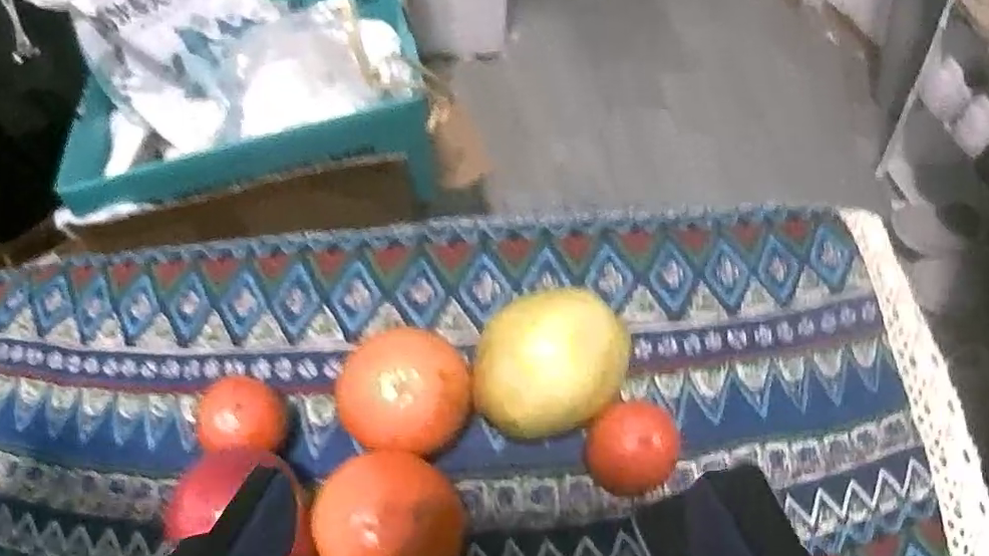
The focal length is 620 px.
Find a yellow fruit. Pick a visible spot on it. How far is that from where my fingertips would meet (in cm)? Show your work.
Where the fingertips would meet: at (495, 490), depth ~ 12.9 cm
Yellow fruit: at (553, 355), depth ~ 27.8 cm
Forward = object depth - fingertip depth = 27.8 - 12.9 = 14.9 cm
Right of the fingertips ~ 2.7 cm
Down from the fingertips ~ -2.0 cm
Straight-line distance = sqrt(forward**2 + right**2 + down**2) = sqrt(14.9**2 + 2.7**2 + (-2.0)**2) = 15.3 cm
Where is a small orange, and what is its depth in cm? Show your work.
Location: (402, 391)
Edge pixels: (336, 383), (471, 397)
Apparent span = sqrt((471 - 336)**2 + (397 - 383)**2) = 136 px
True span ~ 6.4 cm
Depth = focal length * true span / apparent span = 620 * 6.4 / 136 = 29.2 cm
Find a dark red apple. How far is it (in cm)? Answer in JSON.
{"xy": [207, 487], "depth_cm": 23.2}
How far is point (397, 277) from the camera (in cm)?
35.2
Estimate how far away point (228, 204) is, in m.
0.517
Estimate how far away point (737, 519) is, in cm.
8.4
